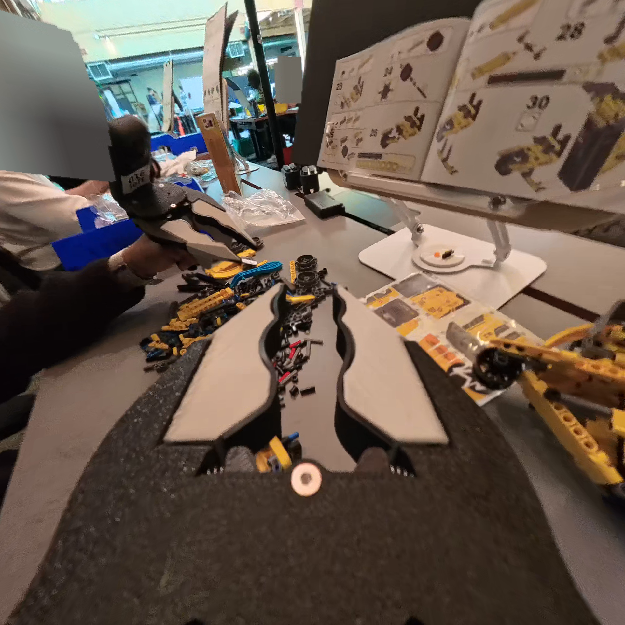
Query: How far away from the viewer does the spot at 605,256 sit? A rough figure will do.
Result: It's 36cm away.
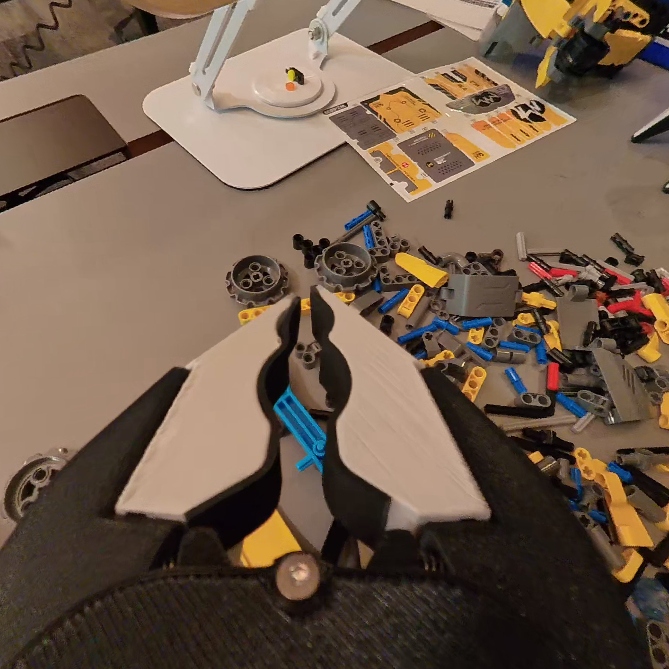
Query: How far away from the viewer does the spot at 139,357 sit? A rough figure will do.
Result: It's 21cm away.
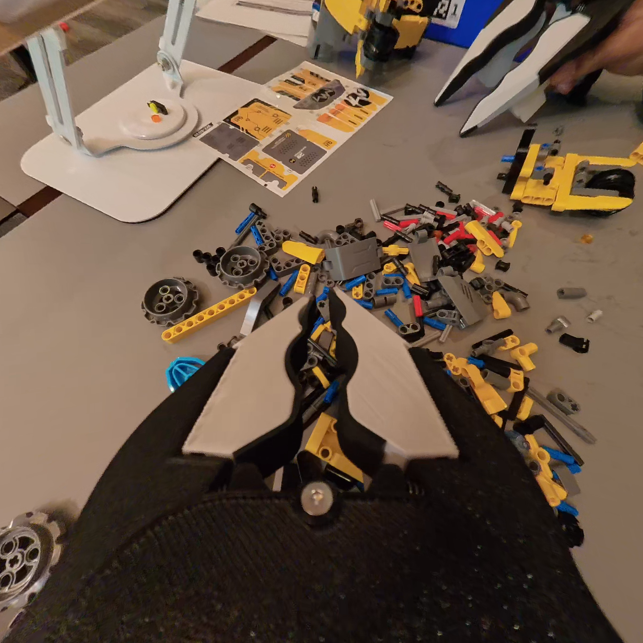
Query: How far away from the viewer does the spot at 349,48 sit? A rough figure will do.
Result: It's 36cm away.
